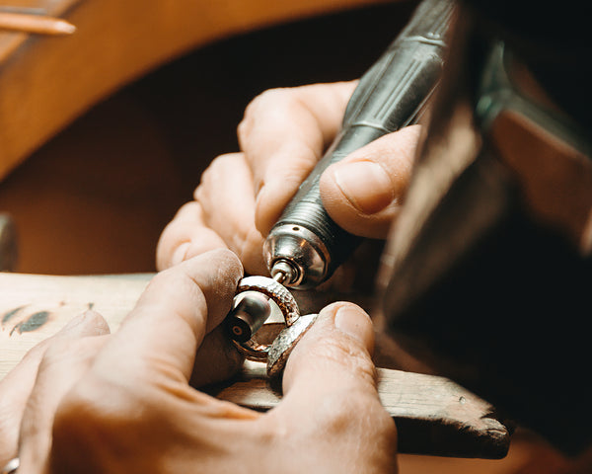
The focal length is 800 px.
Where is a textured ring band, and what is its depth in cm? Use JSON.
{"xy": [281, 303], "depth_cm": 19.7}
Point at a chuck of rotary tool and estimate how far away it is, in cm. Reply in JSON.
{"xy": [296, 256], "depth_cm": 20.8}
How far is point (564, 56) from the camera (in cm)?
11.8
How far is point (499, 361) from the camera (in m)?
0.134
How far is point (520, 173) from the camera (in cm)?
12.4
